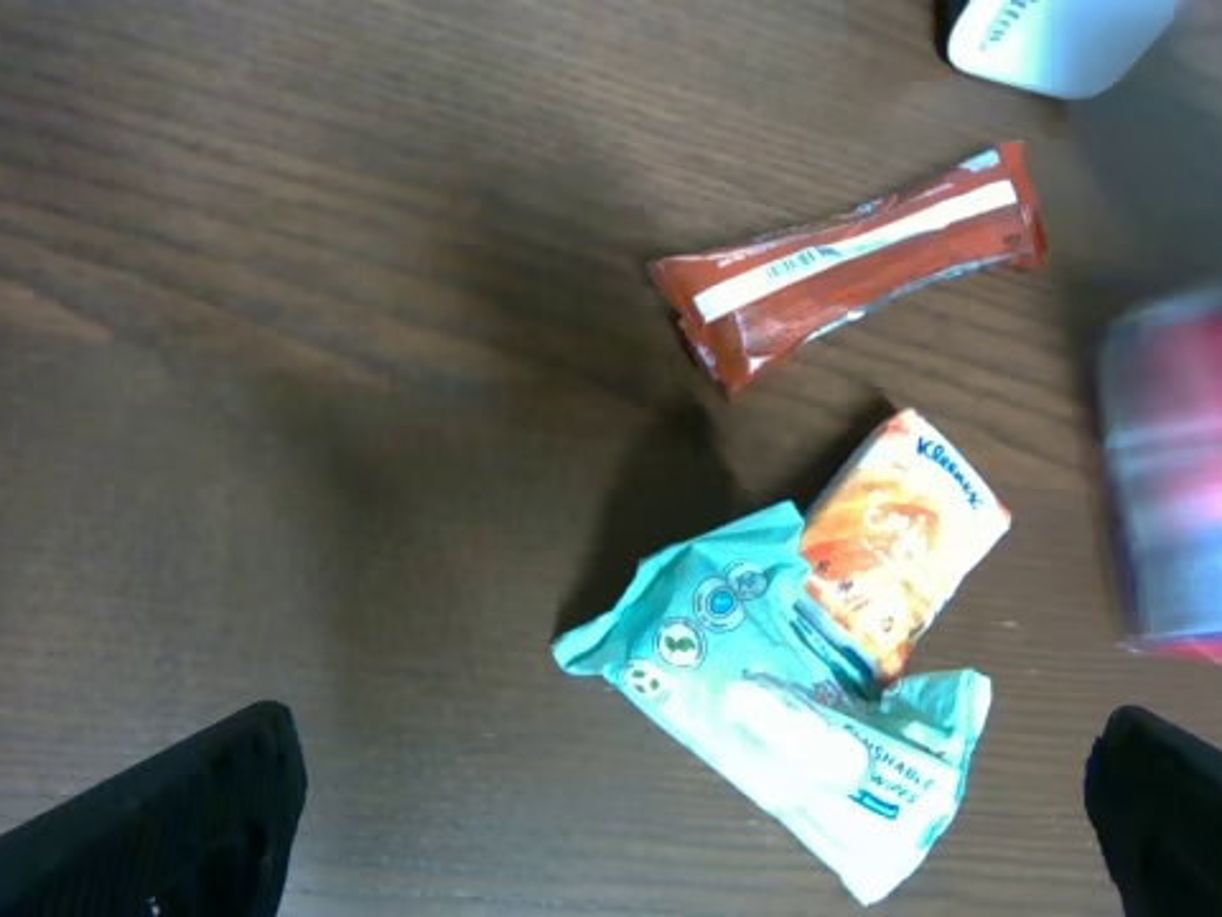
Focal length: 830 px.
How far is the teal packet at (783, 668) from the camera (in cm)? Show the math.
Real span ≈ 10.6 cm
Opposite edges: (644, 560), (957, 804)
Span in pixels = √((957 - 644)² + (804 - 560)²) = 397 px
Depth = focal length · real span / span in pixels = 830 · 10.6 / 397 = 22.2 cm
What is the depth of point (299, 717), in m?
0.215
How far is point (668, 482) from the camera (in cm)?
26.4
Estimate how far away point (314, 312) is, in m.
0.244
